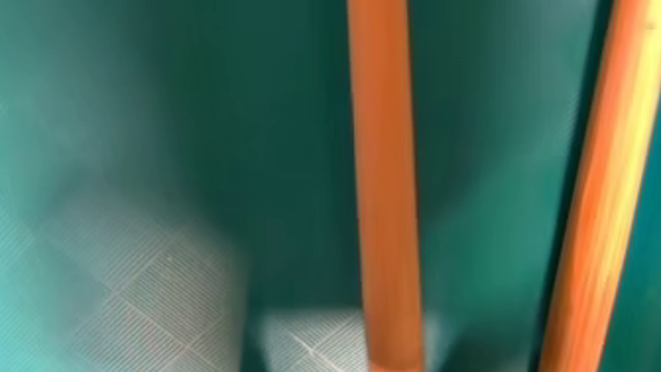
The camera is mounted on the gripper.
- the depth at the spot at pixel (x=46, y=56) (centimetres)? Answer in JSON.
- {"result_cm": 7.5}
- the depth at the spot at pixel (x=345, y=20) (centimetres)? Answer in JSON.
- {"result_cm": 7.1}
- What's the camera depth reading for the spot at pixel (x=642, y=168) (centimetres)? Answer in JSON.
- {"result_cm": 7.4}
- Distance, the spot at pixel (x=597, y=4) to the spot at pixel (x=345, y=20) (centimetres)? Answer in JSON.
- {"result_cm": 2.8}
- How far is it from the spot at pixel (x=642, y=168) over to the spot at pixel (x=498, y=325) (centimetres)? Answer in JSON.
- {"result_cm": 2.9}
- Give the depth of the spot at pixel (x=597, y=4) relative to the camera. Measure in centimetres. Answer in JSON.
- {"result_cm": 7.0}
